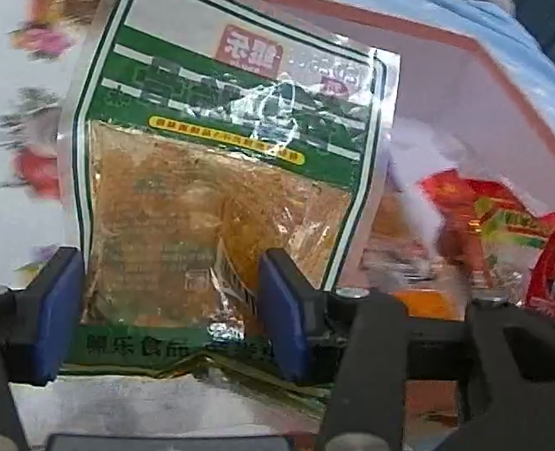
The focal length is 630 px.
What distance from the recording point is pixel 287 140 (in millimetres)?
199

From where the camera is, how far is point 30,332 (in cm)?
10.2

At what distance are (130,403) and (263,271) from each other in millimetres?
228

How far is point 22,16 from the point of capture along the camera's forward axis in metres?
0.524

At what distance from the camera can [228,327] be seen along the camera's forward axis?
0.152 metres

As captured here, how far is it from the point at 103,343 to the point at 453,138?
58.7 centimetres

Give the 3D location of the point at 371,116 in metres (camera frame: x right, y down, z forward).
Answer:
(0.032, -0.036, 0.212)

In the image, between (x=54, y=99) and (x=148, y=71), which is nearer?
(x=148, y=71)

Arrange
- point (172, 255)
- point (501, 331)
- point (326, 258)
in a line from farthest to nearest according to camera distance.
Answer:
1. point (326, 258)
2. point (172, 255)
3. point (501, 331)

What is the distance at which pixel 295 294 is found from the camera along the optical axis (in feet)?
0.419

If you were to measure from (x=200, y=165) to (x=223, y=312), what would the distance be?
49 mm

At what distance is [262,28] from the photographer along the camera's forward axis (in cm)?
20.6

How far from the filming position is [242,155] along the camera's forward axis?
0.628 feet

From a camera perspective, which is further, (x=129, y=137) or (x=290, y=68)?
(x=290, y=68)

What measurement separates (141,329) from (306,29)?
12.1 cm

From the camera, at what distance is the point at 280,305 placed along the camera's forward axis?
0.429 ft

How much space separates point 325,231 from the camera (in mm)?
190

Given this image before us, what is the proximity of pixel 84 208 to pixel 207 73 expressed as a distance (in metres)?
0.064

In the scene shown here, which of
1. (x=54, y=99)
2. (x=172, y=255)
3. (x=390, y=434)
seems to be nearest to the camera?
(x=390, y=434)

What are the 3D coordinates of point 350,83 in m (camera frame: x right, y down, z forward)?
(0.026, -0.048, 0.213)

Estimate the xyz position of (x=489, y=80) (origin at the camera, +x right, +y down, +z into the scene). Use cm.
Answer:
(22.4, -14.1, 61.9)

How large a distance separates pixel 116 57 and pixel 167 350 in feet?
0.310

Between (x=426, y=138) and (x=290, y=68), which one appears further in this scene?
(x=426, y=138)
